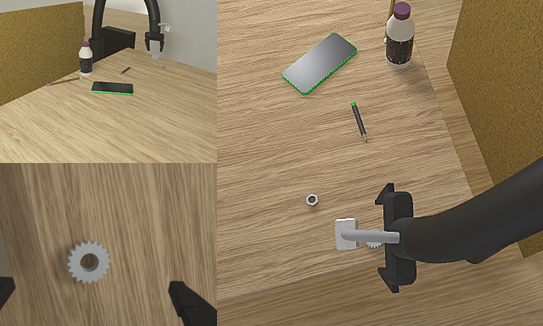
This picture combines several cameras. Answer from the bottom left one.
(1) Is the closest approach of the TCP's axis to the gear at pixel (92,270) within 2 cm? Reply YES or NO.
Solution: YES
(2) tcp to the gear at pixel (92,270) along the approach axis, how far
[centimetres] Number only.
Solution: 2.3
